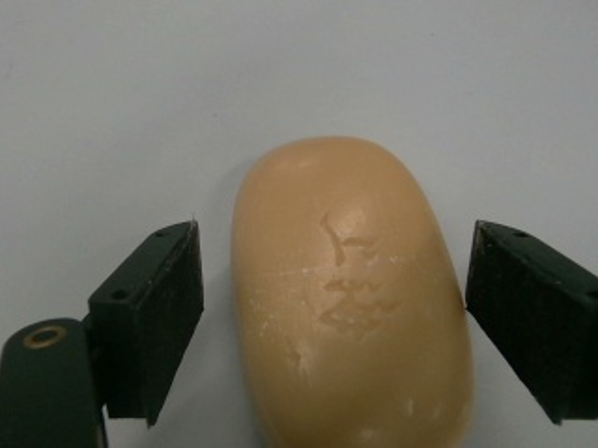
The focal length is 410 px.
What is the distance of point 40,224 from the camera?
12.6 centimetres

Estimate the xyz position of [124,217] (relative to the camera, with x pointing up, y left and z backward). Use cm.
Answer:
(0.2, 5.6, -12.8)

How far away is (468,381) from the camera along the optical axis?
0.09 m

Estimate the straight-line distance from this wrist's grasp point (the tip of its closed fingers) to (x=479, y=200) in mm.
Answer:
58

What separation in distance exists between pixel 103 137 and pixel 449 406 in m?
0.13

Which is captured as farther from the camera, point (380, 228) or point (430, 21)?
point (430, 21)

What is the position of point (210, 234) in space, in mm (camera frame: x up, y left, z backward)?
(-3, 28, -127)

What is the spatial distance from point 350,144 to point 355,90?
0.04 metres

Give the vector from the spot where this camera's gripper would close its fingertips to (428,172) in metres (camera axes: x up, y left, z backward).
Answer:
(0.025, -0.036, -0.025)

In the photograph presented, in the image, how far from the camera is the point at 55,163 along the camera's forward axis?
0.14 meters

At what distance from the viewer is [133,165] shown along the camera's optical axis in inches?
5.33

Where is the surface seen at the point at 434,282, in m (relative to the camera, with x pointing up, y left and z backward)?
(-0.014, -0.032, -0.096)

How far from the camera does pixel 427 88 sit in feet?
0.50

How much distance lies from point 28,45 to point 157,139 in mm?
70

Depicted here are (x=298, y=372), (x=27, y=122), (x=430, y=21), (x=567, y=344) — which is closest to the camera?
(x=567, y=344)

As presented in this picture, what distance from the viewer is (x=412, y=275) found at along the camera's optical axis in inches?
3.87

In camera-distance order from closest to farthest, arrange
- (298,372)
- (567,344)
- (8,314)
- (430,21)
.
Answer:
(567,344), (298,372), (8,314), (430,21)

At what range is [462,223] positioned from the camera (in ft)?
0.43

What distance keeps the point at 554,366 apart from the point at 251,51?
141mm

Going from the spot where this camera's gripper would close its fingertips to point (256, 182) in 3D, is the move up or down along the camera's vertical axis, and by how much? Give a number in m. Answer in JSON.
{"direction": "up", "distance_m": 0.019}

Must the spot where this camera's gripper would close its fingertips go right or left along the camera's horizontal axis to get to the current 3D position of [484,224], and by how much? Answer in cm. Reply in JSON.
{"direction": "right", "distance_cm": 3.4}

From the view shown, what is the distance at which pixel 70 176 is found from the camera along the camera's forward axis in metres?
0.13

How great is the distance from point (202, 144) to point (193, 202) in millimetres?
22

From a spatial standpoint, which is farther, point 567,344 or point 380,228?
point 380,228

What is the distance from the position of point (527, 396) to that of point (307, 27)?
0.15 m

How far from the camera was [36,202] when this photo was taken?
0.13 meters

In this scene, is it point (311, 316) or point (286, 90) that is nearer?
point (311, 316)
